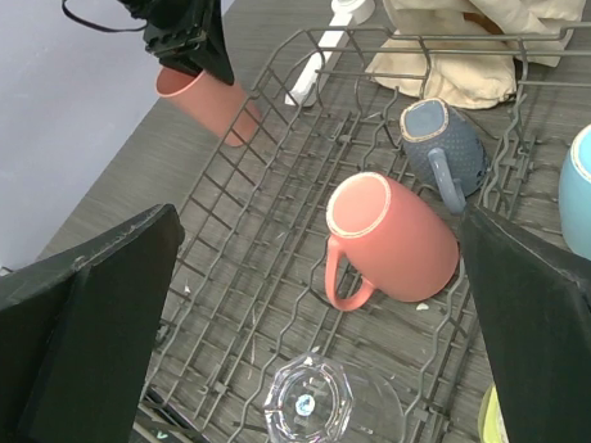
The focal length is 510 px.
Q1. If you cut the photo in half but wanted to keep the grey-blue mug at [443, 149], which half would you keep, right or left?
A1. right

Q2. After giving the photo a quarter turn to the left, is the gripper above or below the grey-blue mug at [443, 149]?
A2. below

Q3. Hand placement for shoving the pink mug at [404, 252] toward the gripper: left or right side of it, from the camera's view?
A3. right

